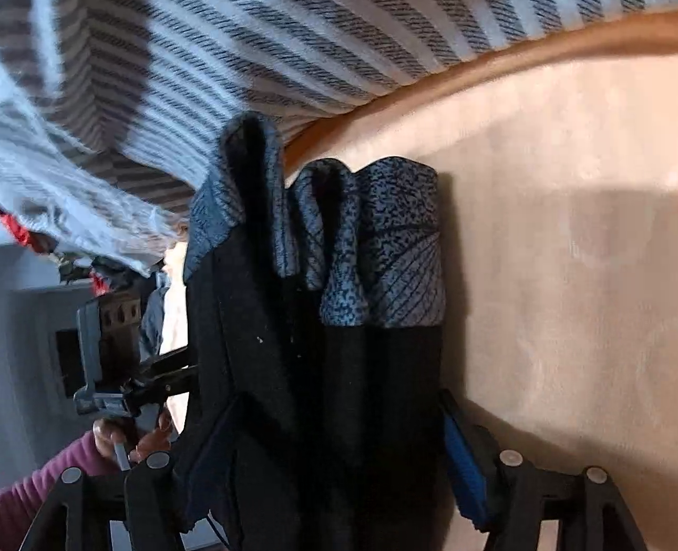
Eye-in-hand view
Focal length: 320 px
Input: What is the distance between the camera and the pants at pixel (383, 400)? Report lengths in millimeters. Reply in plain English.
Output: The range from the camera to the pants at pixel (383, 400) is 88 millimeters.
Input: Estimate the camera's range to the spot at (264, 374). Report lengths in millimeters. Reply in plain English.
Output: The spot at (264, 374) has a depth from the camera of 90 millimeters.
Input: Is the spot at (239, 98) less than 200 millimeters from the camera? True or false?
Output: True.
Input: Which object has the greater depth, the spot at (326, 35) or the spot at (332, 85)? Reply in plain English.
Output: Of the spot at (326, 35) and the spot at (332, 85), the camera is farther from the spot at (332, 85).
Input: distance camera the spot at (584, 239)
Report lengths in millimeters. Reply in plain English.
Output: Along the camera's viewing axis, the spot at (584, 239) is 71 millimeters out.
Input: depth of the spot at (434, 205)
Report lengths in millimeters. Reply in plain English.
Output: Seen from the camera, the spot at (434, 205) lies at a depth of 103 millimeters.
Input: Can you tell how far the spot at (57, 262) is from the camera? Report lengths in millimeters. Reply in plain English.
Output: The spot at (57, 262) lies at roughly 935 millimeters from the camera.
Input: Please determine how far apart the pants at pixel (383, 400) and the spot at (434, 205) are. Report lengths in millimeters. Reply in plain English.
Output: The distance separating the pants at pixel (383, 400) and the spot at (434, 205) is roughly 64 millimeters.
